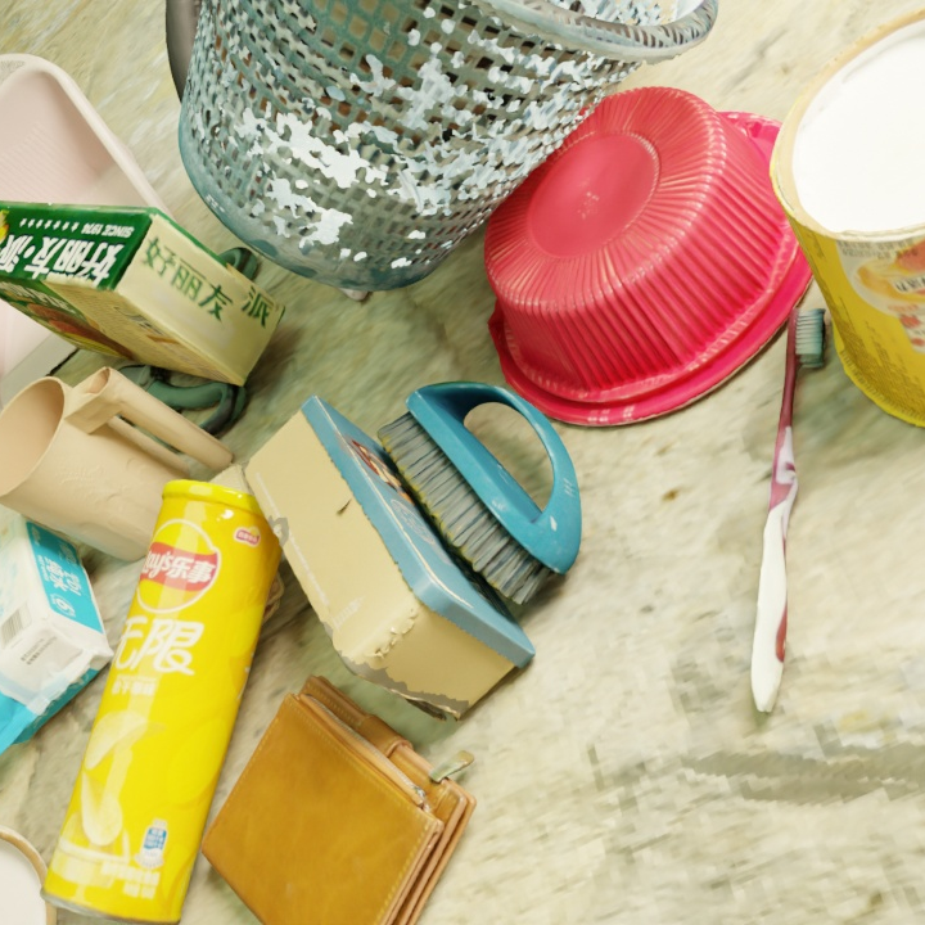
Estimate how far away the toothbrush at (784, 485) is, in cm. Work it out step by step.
Edge pixels: (809, 309), (761, 712)
Physical size parallel to the image plane: about 16.9 cm
Size in pixels = sqrt((809 - 761)^2 + (712 - 309)^2) = 406 px
Focal length: about 1180 px
Distance from the camera = focal length * physical size / size in pixels = 1180 * 16.9 / 406 = 49.1 cm
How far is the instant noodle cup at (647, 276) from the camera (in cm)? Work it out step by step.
Edge pixels: (647, 86), (647, 418)
Physical size parallel to the image plane: about 16.6 cm
Size in pixels = 418 - 86 = 332 px
Distance from the camera = focal length * physical size / size in pixels = 1180 * 16.6 / 332 = 59.0 cm
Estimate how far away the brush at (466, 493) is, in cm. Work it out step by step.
Edge pixels: (428, 385), (564, 573)
Physical size parallel to the image plane: about 11.2 cm
Size in pixels = sqrt((564 - 428)^2 + (573 - 385)^2) = 232 px
Distance from the camera = focal length * physical size / size in pixels = 1180 * 11.2 / 232 = 57.0 cm
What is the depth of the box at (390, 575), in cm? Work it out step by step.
Edge pixels: (273, 435), (477, 702)
Physical size parallel to the image plane: about 16.0 cm
Size in pixels = sqrt((477 - 273)^2 + (702 - 435)^2) = 336 px
Distance from the camera = focal length * physical size / size in pixels = 1180 * 16.0 / 336 = 56.2 cm
